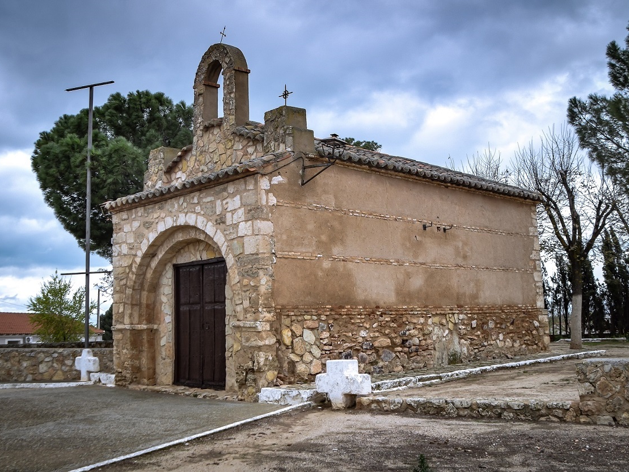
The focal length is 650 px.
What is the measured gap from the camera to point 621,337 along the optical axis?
22.4m

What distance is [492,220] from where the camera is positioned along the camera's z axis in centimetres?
1414

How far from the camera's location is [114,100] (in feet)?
83.5

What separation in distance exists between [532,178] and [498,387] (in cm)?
1204

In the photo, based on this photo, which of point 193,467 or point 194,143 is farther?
point 194,143

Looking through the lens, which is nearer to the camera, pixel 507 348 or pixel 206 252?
pixel 206 252

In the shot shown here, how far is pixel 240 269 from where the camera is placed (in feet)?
33.1

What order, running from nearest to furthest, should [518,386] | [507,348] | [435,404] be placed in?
[435,404]
[518,386]
[507,348]

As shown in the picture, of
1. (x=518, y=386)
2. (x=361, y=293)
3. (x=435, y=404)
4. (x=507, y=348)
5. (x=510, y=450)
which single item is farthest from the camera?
(x=507, y=348)

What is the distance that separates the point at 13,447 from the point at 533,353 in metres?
11.2

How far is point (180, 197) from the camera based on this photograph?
11.5 meters

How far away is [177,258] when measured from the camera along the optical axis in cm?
1224

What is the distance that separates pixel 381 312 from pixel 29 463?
647cm

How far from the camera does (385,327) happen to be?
11289 millimetres

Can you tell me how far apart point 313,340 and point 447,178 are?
459 centimetres

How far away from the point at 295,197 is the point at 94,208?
572 inches

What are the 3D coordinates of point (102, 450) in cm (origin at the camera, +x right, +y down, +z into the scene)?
(-214, 217, 656)

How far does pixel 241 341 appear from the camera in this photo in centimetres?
994

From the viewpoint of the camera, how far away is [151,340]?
1253 cm

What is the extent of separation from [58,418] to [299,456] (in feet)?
13.5

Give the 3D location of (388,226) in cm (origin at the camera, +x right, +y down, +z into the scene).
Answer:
(134, -17, 1177)

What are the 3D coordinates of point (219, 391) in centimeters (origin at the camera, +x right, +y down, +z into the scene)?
(-160, 262, 1097)

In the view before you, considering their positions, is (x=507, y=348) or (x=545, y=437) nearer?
(x=545, y=437)
